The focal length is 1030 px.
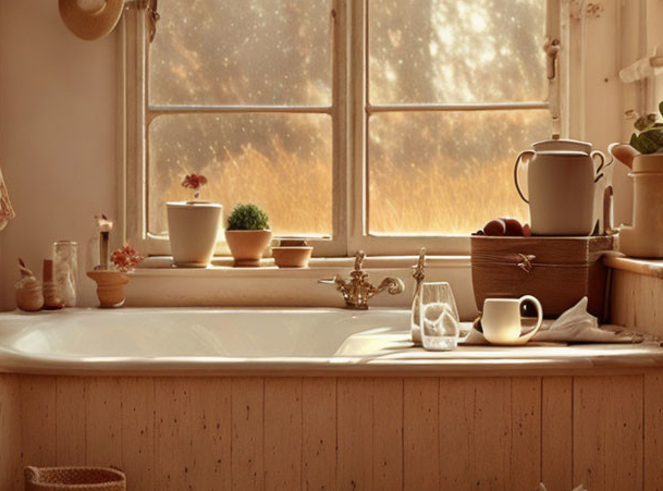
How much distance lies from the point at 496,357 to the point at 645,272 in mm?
585

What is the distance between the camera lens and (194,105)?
3.92 metres

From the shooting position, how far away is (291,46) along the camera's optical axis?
12.8ft

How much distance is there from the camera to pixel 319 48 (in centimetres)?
390

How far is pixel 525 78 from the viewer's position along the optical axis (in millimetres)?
3876

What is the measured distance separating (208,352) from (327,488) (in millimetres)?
1186

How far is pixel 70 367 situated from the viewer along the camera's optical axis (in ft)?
8.23

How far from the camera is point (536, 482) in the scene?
2397 millimetres

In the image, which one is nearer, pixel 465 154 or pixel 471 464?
pixel 471 464

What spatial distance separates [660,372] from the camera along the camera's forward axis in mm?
2358

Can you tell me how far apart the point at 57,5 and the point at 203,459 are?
214 cm

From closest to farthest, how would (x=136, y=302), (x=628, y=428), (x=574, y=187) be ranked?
(x=628, y=428) → (x=574, y=187) → (x=136, y=302)

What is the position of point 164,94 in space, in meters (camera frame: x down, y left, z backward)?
(-0.58, 0.63, -3.94)

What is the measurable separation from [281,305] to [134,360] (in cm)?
133

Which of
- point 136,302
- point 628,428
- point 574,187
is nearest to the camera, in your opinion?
point 628,428

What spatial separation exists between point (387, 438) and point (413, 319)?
509 millimetres

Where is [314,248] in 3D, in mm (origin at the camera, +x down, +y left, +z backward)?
(13, 66, -3908)

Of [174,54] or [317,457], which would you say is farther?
[174,54]

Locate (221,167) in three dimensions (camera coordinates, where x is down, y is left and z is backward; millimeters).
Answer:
(-298, 419, -3930)

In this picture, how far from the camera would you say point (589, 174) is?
3.20 meters

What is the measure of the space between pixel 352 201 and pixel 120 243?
0.89 m

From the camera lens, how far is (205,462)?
2466mm

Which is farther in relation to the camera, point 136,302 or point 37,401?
point 136,302
